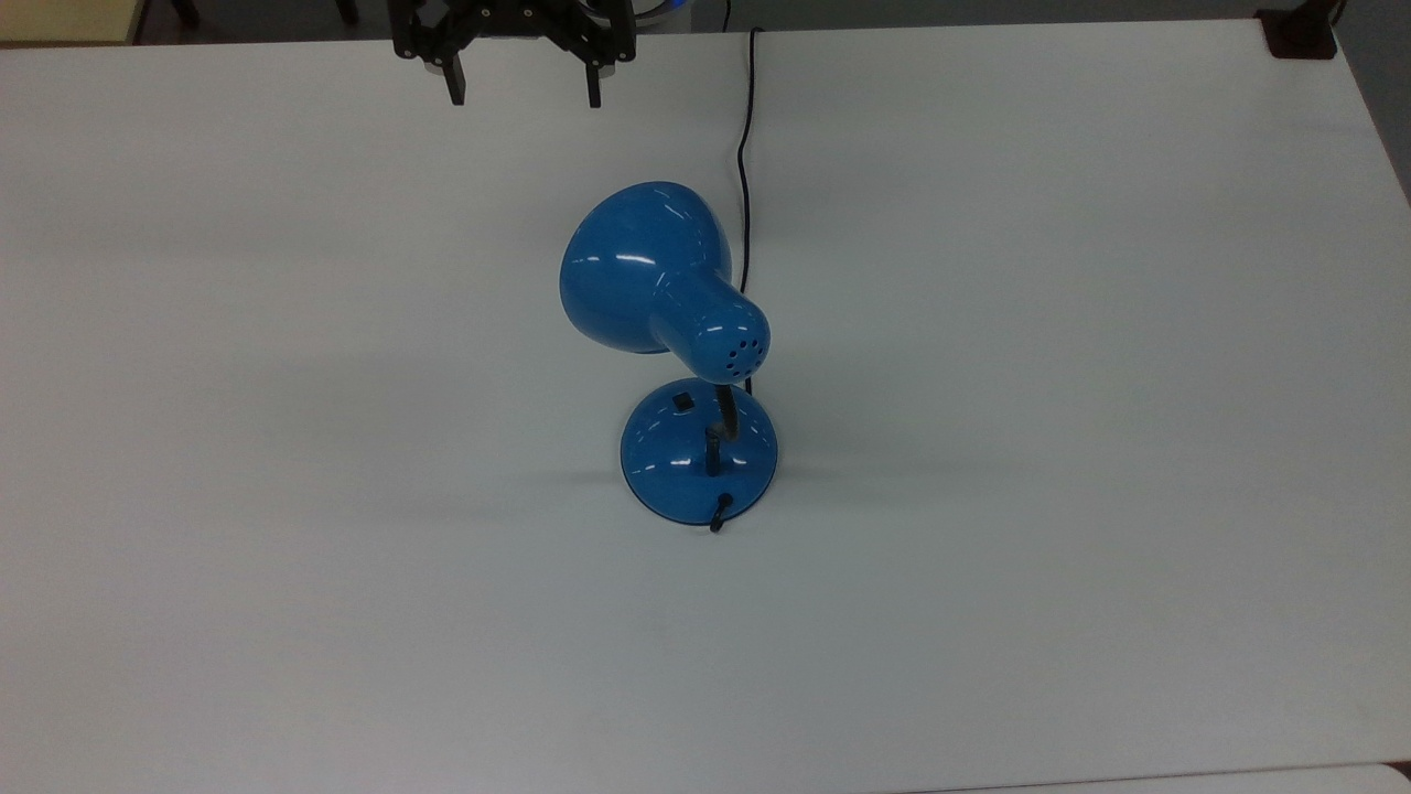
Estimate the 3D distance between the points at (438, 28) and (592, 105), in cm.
10.9
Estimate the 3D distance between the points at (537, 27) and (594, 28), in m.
0.048
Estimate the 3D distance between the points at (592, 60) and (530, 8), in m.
0.057
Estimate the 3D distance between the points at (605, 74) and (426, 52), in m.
0.115
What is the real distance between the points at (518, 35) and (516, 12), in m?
0.019
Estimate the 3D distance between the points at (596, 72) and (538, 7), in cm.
6.6
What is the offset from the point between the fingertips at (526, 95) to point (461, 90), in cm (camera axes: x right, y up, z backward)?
-4.3, 0.1, 0.6
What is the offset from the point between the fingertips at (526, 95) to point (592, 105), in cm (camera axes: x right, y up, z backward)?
4.6, -0.9, 0.7
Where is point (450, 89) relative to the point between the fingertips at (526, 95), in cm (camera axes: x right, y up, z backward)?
-4.7, -0.2, 2.0
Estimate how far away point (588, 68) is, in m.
0.640
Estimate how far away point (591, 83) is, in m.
0.650
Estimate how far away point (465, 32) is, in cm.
60.3
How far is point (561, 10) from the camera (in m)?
0.597
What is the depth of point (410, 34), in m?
0.611
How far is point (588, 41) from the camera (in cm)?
62.2
